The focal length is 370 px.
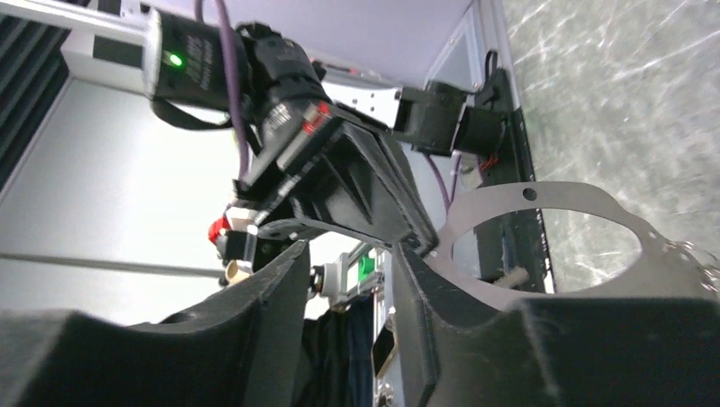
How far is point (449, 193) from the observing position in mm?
621

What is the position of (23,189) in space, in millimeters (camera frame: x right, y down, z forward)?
(-2339, -84, 2482)

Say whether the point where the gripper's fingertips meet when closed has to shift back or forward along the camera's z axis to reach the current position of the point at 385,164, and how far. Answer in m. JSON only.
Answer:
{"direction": "forward", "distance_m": 0.046}

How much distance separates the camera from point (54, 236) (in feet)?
8.06

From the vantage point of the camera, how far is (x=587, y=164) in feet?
1.19

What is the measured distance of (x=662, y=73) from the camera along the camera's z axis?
0.996ft

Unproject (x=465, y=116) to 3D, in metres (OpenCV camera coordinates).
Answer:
(0.126, -0.109, 0.468)

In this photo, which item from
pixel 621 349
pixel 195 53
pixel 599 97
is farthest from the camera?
pixel 599 97

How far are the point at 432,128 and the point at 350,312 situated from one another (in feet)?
2.77

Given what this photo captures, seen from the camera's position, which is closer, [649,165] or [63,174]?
[649,165]

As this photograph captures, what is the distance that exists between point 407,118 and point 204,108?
0.854 ft

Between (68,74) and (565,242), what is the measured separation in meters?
3.69

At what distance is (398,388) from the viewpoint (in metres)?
0.69

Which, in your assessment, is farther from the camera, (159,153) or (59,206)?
(159,153)

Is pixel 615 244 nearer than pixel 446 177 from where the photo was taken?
Yes

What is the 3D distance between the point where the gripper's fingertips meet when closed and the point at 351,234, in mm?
50

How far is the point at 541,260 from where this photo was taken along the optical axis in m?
0.40

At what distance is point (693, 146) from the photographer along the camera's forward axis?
0.893ft

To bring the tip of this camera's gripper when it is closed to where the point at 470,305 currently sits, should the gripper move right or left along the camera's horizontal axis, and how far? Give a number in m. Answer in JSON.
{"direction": "right", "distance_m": 0.028}

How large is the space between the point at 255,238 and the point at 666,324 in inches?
10.56

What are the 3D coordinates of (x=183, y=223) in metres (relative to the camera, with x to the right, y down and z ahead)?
(-1.384, 0.163, 2.776)

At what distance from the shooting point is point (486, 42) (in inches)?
22.85

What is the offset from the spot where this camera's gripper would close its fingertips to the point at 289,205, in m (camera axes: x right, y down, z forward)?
(-0.042, -0.016, 0.077)

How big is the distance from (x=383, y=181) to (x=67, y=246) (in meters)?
3.06

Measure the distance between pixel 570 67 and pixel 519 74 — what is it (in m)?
0.09

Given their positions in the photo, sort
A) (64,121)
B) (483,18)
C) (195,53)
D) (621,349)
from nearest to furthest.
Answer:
(621,349) < (195,53) < (483,18) < (64,121)

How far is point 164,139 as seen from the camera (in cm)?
294.9
